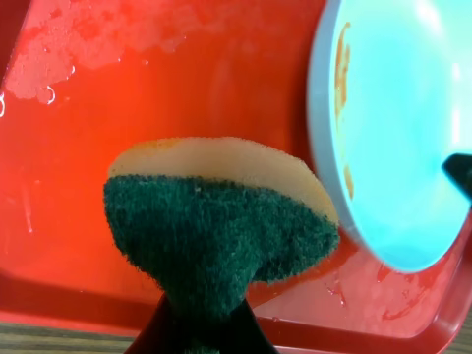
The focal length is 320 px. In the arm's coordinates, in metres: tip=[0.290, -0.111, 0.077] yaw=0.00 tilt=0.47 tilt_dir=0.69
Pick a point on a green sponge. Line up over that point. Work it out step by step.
Green sponge: pixel (216, 235)
Going straight down, the gripper lands at: (144, 214)
Gap right in the image: about -0.005 m, after correcting for the viewing angle (in raw pixels, the point is right of the landing spot)
Gap up in the image: about 0.026 m, after correcting for the viewing angle (in raw pixels, the point is below the landing spot)
Image right, in the arm's axes = (cos(yaw), sin(yaw)) = (cos(0.00), sin(0.00)) = (1.000, 0.000)
Image up, in the arm's axes = (-sin(yaw), cos(yaw)) = (0.000, 1.000)
Move = gap right * image right + gap up * image up = -0.005 * (1.000, 0.000) + 0.026 * (0.000, 1.000) = (-0.005, 0.026) m
Goal = tip + move = (0.290, -0.111) + (-0.005, 0.026) = (0.285, -0.085) m
Distance to move = sqrt((-0.005)^2 + 0.026^2) = 0.026 m
Lined up already (within 0.02 m)? 0.026 >= 0.02, so no
